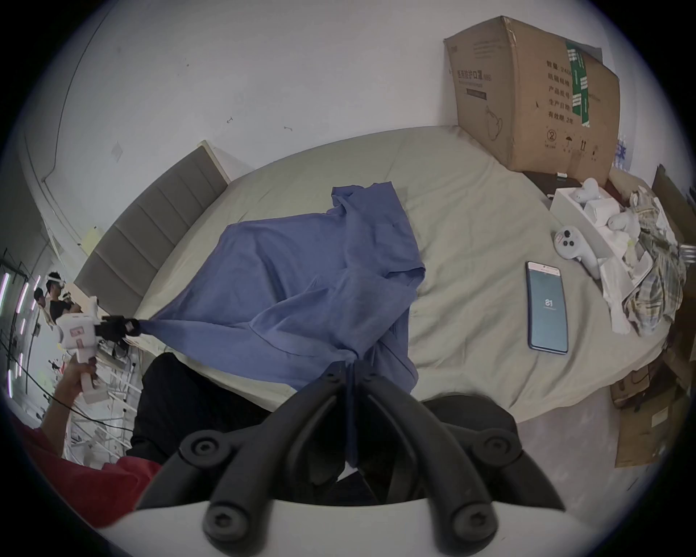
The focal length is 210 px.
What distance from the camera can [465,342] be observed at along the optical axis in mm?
240

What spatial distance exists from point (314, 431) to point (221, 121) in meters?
1.521

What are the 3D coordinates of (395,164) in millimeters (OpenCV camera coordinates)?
(153, -369, 589)

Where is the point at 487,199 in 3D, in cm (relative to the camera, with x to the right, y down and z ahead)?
(32.7, -18.6, 38.7)

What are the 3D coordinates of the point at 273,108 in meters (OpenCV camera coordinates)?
(-0.415, -0.947, 0.836)

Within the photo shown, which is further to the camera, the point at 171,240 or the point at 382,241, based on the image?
the point at 171,240

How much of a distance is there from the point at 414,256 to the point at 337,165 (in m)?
0.571

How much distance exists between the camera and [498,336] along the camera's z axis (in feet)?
0.747

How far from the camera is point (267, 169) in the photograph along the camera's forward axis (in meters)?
1.027

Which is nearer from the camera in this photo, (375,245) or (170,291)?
(375,245)

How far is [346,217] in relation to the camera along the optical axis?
16.94 inches

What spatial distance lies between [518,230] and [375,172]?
439 millimetres

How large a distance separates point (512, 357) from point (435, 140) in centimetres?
83.2

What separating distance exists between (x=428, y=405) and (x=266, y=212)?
67.1cm

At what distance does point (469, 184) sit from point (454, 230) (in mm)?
198

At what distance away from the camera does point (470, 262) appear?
0.309 meters

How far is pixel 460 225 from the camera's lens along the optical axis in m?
0.362

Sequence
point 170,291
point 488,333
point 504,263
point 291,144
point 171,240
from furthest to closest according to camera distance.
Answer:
point 291,144, point 171,240, point 170,291, point 504,263, point 488,333

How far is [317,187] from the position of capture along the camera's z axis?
24.69 inches

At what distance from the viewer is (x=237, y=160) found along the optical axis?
1101 mm

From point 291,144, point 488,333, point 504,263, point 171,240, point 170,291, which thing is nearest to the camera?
point 488,333

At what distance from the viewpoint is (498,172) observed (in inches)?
17.46

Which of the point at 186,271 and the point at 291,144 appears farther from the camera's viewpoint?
the point at 291,144
